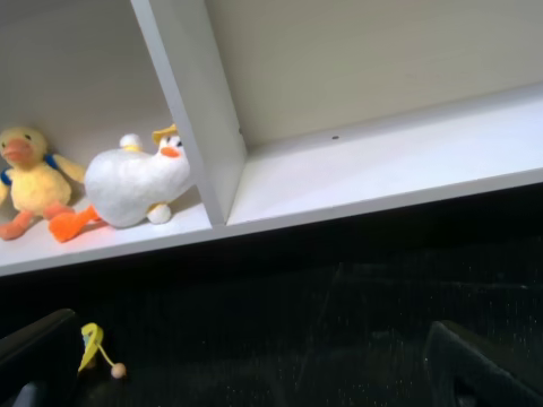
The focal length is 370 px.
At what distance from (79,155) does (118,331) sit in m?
0.24

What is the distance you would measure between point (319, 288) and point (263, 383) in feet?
0.35

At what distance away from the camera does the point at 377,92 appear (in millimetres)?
451

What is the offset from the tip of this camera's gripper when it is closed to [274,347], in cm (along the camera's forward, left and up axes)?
(20.8, -0.5, -8.9)

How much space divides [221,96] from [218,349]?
9.92 inches

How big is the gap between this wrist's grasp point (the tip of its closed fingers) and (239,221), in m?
0.22

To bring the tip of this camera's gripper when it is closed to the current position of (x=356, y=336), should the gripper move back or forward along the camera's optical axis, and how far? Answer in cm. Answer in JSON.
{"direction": "forward", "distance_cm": 19.9}

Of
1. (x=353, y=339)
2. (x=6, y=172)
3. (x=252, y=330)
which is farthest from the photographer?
(x=6, y=172)

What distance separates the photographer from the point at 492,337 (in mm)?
269

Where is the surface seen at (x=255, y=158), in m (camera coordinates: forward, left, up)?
(0.443, 0.020, 0.053)

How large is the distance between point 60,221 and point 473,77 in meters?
0.48

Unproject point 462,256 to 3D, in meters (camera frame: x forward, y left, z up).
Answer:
(0.349, -0.177, -0.049)

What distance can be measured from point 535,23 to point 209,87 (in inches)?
14.28

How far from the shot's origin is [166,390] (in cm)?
29.3

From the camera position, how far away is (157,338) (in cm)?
34.7

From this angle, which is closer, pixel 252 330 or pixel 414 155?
pixel 252 330

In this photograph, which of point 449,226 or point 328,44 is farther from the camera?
point 328,44

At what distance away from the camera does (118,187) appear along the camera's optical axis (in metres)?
0.34

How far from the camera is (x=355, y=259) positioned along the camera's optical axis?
1.245 feet

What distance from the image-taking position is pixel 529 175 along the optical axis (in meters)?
0.28

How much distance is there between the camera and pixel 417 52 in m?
0.43

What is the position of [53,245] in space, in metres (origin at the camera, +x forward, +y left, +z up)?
(0.362, 0.219, -0.043)

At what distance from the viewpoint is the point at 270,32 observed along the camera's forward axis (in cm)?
42.0

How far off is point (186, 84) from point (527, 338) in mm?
311

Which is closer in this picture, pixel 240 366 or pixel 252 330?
pixel 240 366

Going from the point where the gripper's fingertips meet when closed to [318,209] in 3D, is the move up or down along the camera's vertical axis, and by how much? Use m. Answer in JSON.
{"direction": "up", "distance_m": 0.026}

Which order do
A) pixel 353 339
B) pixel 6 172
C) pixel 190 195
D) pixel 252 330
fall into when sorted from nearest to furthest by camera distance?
pixel 353 339
pixel 252 330
pixel 190 195
pixel 6 172
